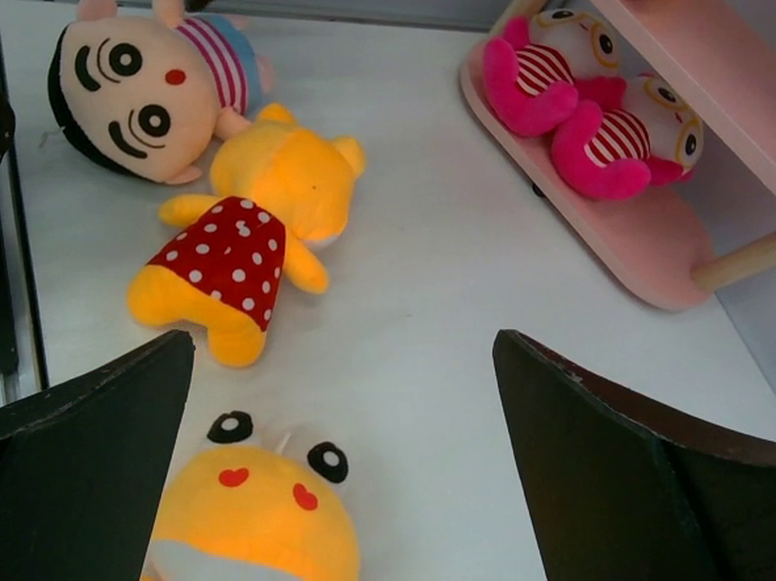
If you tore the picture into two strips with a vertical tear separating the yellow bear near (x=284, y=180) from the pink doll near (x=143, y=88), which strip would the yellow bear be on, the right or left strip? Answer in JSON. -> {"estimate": "right"}
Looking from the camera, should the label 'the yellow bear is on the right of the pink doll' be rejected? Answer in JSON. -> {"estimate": "no"}
